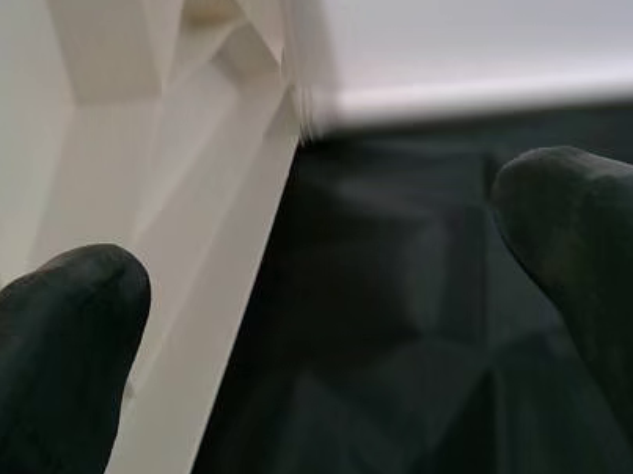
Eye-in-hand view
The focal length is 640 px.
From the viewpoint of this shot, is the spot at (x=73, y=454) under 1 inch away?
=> No
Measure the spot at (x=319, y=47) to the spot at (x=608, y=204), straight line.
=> 19.1 inches
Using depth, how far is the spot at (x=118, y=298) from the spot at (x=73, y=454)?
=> 0.8 inches
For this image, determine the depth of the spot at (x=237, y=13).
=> 13.4 inches
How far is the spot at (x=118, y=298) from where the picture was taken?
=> 3.4 inches
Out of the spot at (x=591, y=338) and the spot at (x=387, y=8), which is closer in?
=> The spot at (x=591, y=338)
